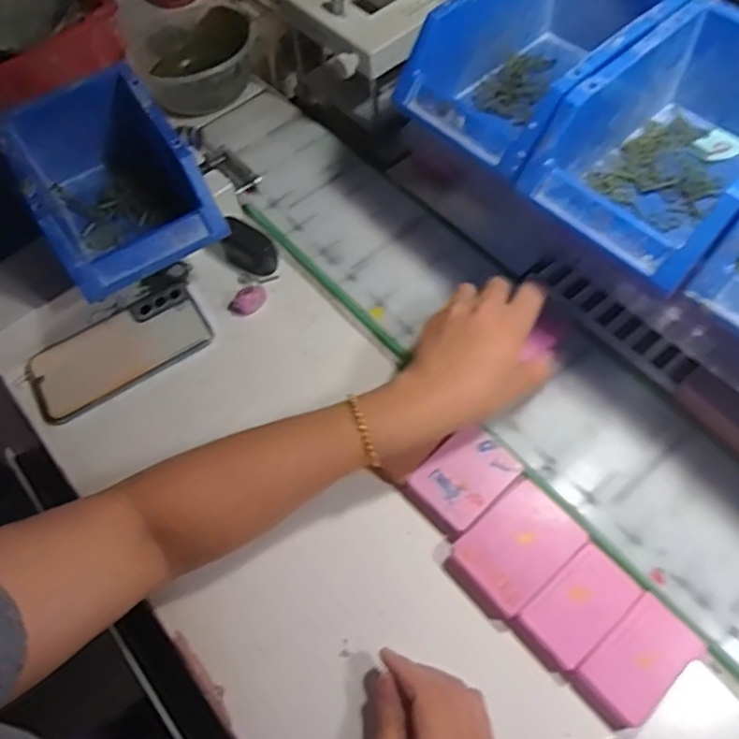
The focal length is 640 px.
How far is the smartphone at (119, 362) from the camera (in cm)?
54.5
